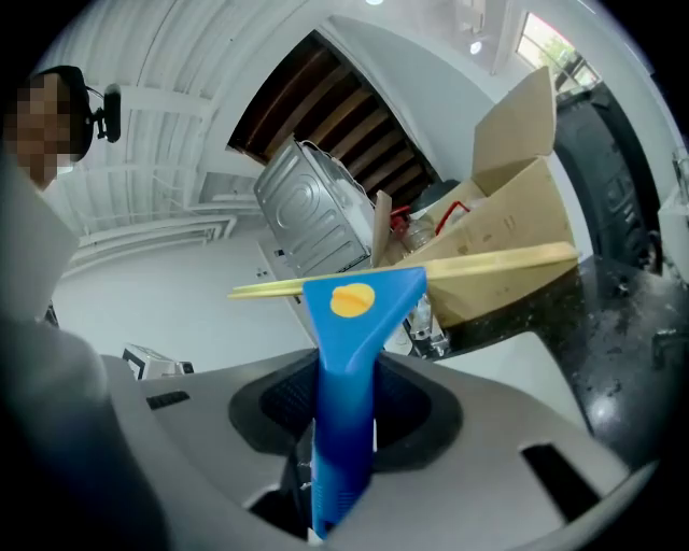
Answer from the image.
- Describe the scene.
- A gripper holds a blue tool with a wide yellow edge, seen through a fisheye lens in a white room. Behind it, an open cardboard box with assorted items sits by a dark, shiny countertop. A person with a pixelated face is at the left, and a large metallic appliance is in the background.
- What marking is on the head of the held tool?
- It has an orange-yellow oval spot.
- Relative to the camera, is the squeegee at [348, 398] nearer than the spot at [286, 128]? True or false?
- True.
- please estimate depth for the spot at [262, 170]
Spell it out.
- Five feet.
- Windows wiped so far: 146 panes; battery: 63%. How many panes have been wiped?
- 146 panes have been wiped so far.
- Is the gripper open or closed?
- It is closed around a handle.
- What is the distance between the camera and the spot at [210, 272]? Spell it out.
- Six feet.
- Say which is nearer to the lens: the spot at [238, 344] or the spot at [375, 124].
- The spot at [375, 124].
